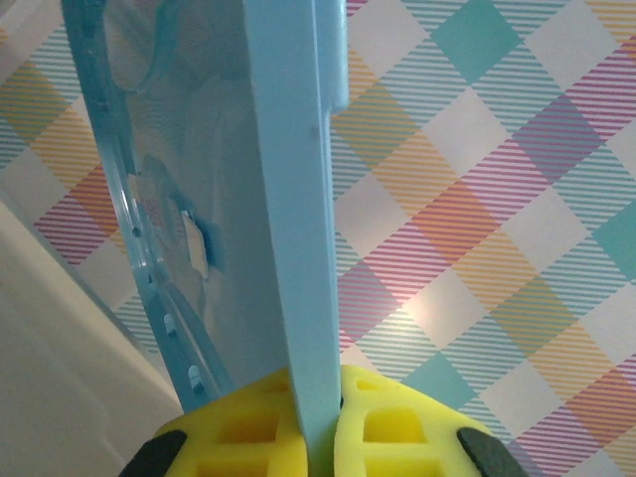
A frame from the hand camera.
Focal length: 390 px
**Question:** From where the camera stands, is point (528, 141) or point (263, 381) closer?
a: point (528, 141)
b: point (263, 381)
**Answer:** b

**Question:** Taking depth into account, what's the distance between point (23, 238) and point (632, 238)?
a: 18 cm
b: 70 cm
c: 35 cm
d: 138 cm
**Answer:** b

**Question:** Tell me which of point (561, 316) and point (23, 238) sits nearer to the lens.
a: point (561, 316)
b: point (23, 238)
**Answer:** b

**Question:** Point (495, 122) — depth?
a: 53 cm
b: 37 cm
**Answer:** a

